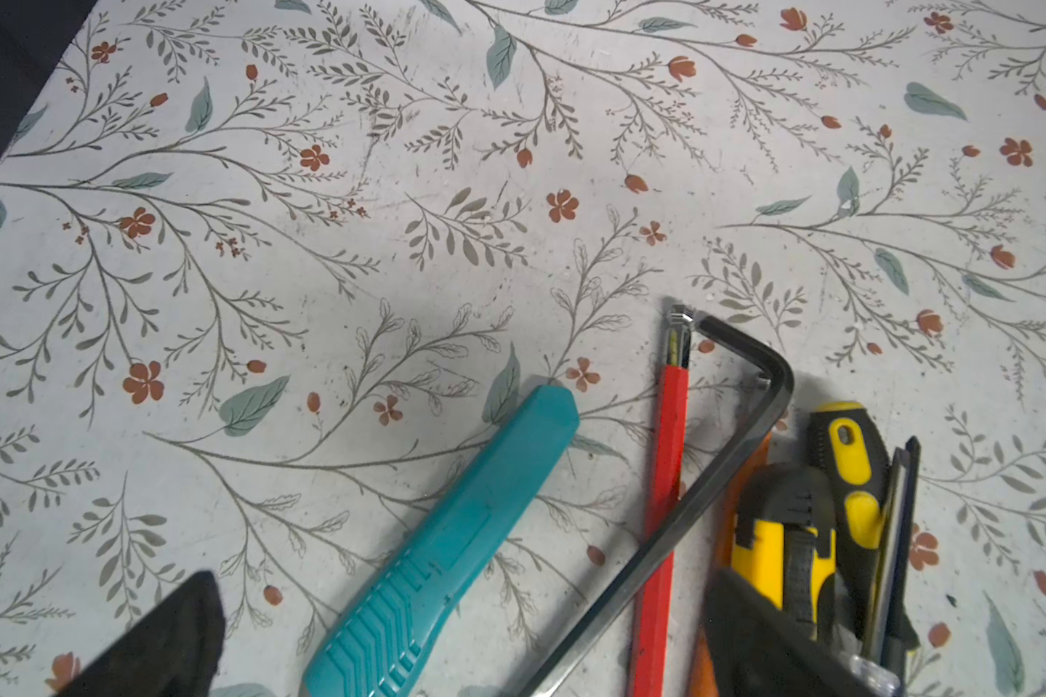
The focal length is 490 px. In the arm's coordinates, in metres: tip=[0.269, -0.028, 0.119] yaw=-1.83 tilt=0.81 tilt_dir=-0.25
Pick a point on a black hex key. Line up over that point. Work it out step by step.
Black hex key: at (744, 427)
Spot straight below the gripper: (460, 556)
Gap right in the picture ≈ 0.114 m
Gap up in the picture ≈ 0.044 m
Picture right, in the arm's axes = (cos(yaw), sin(yaw)) = (cos(-1.83), sin(-1.83)) = (-0.256, -0.967)
Picture up, in the arm's axes = (-sin(yaw), cos(yaw)) = (0.967, -0.256)
Move = gap right · picture right + gap up · picture up = 0.114 · (-0.256, -0.967) + 0.044 · (0.967, -0.256) = (0.013, -0.122) m
Goal = tip + move = (0.269, -0.028) + (0.013, -0.122) = (0.282, -0.150) m
Length of the move = √(0.013² + (-0.122)²) = 0.123 m
Lined up before the move (within 0.02 m)? 0.123 ≥ 0.02, so no
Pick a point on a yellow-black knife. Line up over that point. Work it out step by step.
Yellow-black knife: at (782, 546)
Spot straight below the gripper: (460, 556)
Gap right in the picture ≈ 0.117 m
Gap up in the picture ≈ 0.003 m
Picture right, in the arm's axes = (cos(yaw), sin(yaw)) = (cos(-1.83), sin(-1.83)) = (-0.256, -0.967)
Picture up, in the arm's axes = (-sin(yaw), cos(yaw)) = (0.967, -0.256)
Move = gap right · picture right + gap up · picture up = 0.117 · (-0.256, -0.967) + 0.003 · (0.967, -0.256) = (-0.027, -0.114) m
Goal = tip + move = (0.269, -0.028) + (-0.027, -0.114) = (0.242, -0.142) m
Length of the move = √((-0.027)² + (-0.114)²) = 0.117 m
Lined up before the move (within 0.02 m)? 0.117 ≥ 0.02, so no
